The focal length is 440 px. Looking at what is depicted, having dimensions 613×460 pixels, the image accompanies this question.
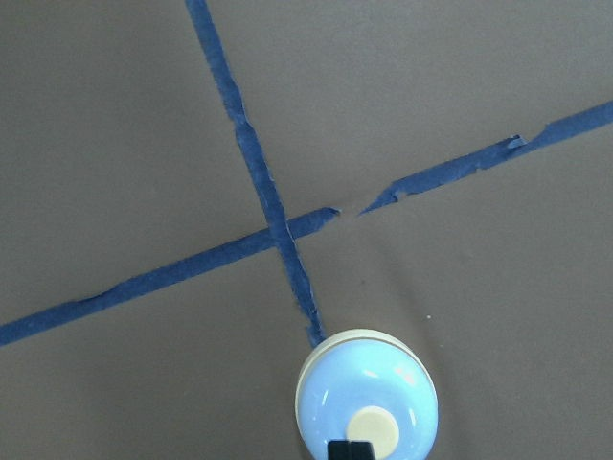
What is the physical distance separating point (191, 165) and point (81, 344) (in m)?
0.104

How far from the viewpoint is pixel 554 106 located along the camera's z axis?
21.5 centimetres

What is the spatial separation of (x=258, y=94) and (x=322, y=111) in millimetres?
34

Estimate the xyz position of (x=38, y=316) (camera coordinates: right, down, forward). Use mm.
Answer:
(-135, 44, 222)

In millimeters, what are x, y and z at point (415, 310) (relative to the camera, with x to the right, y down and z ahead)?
(52, 39, 213)

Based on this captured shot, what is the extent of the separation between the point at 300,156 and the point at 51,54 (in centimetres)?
14.2

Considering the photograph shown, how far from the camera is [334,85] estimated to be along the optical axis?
0.726ft

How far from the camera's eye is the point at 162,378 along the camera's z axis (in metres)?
0.217

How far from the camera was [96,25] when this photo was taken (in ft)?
0.753

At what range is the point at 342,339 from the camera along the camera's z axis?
0.666 ft

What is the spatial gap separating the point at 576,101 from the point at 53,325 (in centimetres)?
28.1

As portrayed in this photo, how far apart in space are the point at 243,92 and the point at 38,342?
6.39 inches

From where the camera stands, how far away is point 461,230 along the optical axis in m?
0.214

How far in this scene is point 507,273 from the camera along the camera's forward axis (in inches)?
8.34

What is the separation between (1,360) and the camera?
0.728 feet

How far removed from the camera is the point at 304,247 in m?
0.217

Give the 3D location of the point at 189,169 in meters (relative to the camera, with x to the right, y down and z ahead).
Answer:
(-0.060, -0.030, 0.223)

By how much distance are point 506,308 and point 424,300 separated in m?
0.038
